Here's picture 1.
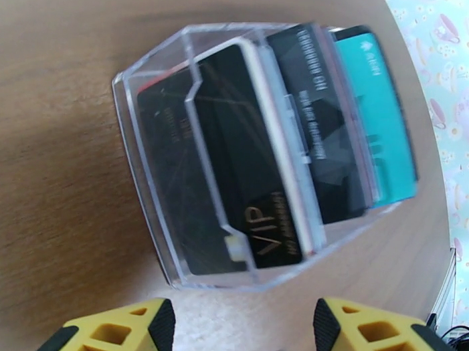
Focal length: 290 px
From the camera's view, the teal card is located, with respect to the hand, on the right.
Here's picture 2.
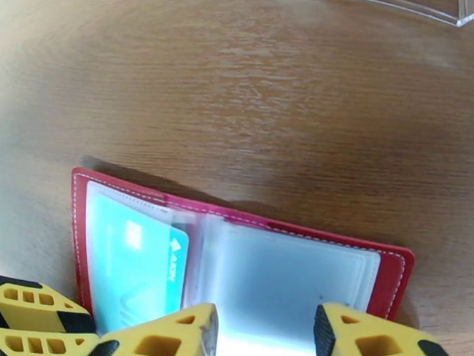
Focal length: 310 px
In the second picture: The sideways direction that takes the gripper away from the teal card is right.
